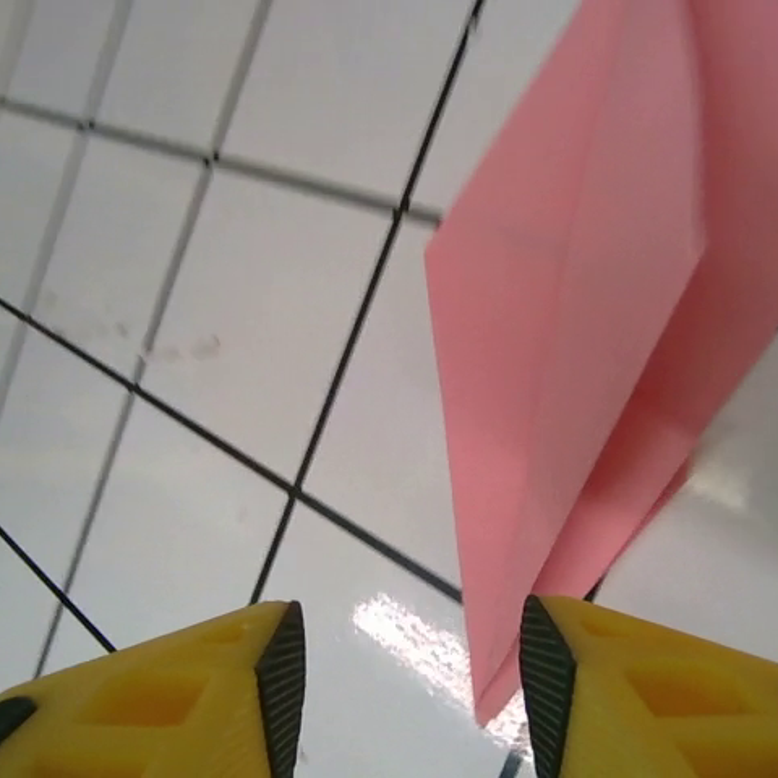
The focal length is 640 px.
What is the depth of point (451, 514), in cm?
18.7
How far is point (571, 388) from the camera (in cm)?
17.1
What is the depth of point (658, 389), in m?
0.16
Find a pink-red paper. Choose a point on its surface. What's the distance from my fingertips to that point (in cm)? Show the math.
Where the fingertips would meet: at (414, 632), depth: about 9.3 cm
Pink-red paper: at (694, 149), depth: about 16.0 cm
Forward = object depth - fingertip depth = 16.0 - 9.3 = 6.7 cm
Right of the fingertips: about 7.2 cm
Down from the fingertips: about -9.6 cm
Straight-line distance = sqrt(forward^2 + right^2 + down^2) = sqrt(6.7^2 + 7.2^2 + (-9.6)^2) = 13.7 cm
